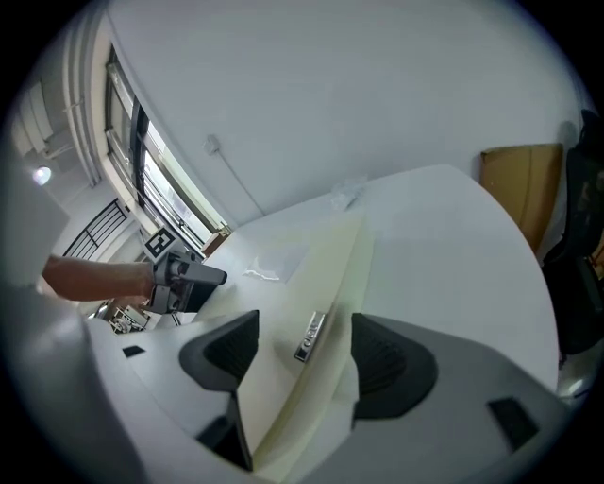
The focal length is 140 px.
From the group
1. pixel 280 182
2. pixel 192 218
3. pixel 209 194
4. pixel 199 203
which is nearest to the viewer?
pixel 280 182

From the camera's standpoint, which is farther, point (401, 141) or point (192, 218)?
point (192, 218)

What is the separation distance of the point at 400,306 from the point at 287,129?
64.1 centimetres

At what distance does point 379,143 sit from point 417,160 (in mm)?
147

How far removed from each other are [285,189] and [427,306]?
0.676 meters

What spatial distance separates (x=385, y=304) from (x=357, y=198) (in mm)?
287

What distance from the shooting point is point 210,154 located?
64.1 centimetres

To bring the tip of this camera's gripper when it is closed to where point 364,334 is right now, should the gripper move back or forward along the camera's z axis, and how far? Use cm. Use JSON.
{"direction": "back", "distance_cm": 3.7}

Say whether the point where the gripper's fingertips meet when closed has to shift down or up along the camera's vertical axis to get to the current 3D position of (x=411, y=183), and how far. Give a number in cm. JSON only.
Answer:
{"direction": "up", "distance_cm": 19.5}

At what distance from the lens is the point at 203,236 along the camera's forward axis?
2037mm

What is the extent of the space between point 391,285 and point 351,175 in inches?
18.73

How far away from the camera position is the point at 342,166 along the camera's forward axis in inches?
19.68

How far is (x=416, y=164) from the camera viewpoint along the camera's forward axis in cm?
38.4

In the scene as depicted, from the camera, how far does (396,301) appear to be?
0.143 metres

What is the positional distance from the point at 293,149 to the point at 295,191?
0.189 meters

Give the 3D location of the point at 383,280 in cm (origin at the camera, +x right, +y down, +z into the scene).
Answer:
(10.6, 4.9, 17.2)

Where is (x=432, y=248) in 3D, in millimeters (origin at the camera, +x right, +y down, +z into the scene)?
(180, 7, 159)

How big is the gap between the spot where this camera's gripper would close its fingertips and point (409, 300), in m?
0.132

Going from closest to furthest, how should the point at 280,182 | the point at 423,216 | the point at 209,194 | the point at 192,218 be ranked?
the point at 423,216
the point at 280,182
the point at 209,194
the point at 192,218

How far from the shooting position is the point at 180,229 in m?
2.096

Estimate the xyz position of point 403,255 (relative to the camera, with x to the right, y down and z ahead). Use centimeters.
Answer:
(14.4, 1.8, 18.0)

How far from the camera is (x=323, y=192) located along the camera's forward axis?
1.971ft

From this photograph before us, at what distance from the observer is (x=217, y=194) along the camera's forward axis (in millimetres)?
837

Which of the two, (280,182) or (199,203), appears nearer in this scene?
(280,182)

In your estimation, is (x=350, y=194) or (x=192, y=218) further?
(x=192, y=218)

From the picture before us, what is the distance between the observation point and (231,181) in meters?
0.735

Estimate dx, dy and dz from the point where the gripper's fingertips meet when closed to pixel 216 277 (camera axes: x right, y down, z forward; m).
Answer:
(-0.133, 0.002, 0.098)
